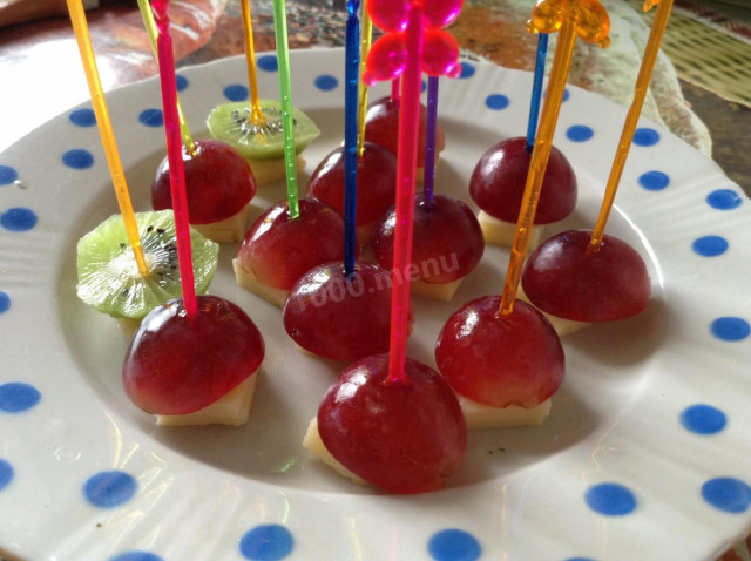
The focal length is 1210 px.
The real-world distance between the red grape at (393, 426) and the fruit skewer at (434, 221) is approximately 0.06 meters.
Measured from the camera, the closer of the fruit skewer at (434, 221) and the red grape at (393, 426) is the red grape.
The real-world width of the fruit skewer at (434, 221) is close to 0.02 meters.
